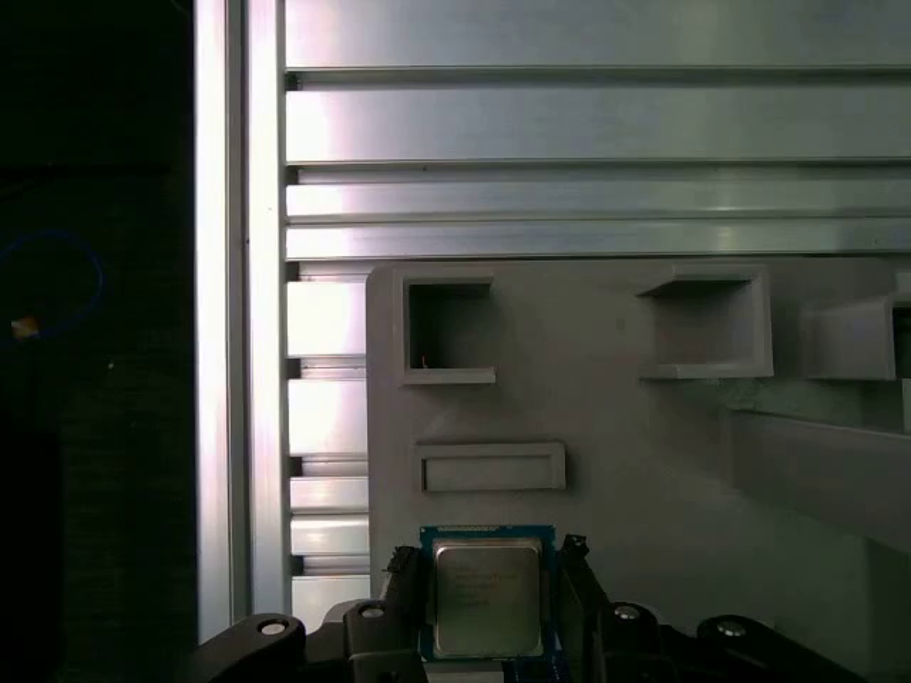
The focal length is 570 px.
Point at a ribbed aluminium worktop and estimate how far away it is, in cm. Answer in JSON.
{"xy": [570, 115], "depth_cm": 23.6}
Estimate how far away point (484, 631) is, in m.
0.15
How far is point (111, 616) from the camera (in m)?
1.06
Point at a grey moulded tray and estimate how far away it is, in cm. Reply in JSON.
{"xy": [641, 471], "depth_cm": 22.6}
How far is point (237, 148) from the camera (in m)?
0.24
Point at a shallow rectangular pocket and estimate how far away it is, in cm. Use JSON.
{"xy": [491, 467], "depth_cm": 21.5}
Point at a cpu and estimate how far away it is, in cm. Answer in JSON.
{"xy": [487, 599], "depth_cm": 15.1}
